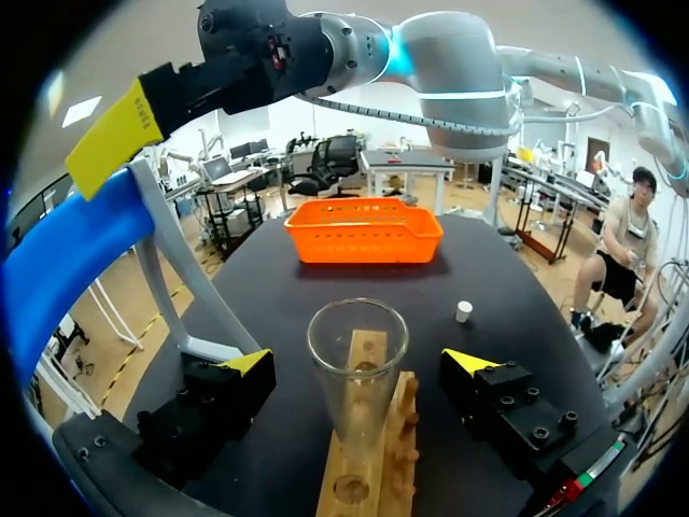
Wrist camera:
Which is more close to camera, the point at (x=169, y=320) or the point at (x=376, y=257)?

the point at (x=169, y=320)

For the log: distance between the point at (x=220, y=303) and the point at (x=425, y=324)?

26.3 cm

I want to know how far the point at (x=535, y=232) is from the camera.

227.4 cm

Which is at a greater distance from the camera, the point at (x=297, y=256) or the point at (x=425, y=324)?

the point at (x=297, y=256)

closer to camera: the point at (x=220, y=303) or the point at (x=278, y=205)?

the point at (x=220, y=303)

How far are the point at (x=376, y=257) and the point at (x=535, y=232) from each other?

298.6 cm

